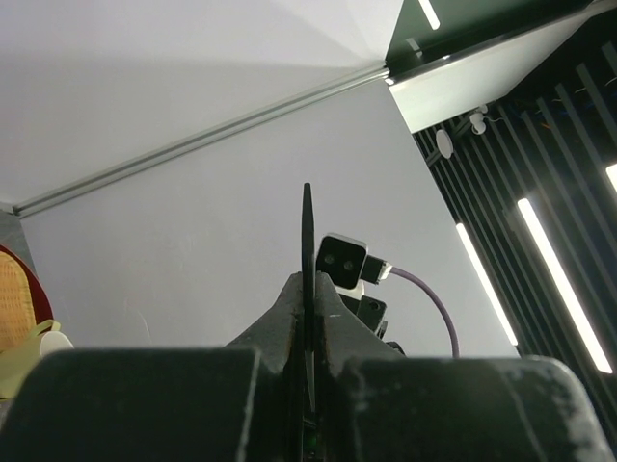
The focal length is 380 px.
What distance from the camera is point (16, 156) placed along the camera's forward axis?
70.2 centimetres

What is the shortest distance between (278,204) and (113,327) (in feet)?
1.541

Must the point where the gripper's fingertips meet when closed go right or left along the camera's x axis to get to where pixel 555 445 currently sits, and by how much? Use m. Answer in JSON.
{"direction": "right", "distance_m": 0.021}

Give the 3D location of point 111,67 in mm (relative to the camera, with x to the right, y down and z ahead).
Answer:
(-323, -263, 596)

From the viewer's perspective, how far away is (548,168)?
2.339 meters

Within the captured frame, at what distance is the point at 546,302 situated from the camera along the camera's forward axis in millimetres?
2658

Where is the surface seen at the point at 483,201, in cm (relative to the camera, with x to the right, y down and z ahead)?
(129.2, -23.4, 286.9)

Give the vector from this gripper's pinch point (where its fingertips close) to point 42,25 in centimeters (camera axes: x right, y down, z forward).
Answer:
(-34.7, -28.5, 33.2)

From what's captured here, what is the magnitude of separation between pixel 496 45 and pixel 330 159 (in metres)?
1.086

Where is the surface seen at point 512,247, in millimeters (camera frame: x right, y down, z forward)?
(1455, 114, 2755)

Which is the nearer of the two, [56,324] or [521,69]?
[56,324]

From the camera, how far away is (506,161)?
2.602 meters

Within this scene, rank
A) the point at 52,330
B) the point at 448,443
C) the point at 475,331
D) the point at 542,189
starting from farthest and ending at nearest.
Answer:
1. the point at 542,189
2. the point at 475,331
3. the point at 52,330
4. the point at 448,443

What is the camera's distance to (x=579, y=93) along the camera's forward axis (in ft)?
6.741

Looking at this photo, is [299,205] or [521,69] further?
[521,69]

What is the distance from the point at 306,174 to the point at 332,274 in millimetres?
608

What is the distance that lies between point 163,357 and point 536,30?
1.989m

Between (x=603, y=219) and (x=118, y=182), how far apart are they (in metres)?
2.442

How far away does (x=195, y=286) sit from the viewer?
0.874 m

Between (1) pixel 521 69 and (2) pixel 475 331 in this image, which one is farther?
(1) pixel 521 69

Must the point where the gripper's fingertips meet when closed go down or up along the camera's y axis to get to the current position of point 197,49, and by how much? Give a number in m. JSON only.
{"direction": "up", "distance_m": 0.332}

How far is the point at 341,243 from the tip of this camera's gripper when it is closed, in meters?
0.194

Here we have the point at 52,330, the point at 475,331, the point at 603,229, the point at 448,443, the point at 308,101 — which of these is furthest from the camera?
the point at 603,229

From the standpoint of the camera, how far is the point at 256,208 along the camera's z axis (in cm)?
90.5

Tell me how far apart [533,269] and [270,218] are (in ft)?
8.151

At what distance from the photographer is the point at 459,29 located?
57.71 inches

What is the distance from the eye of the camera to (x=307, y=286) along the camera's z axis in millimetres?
120
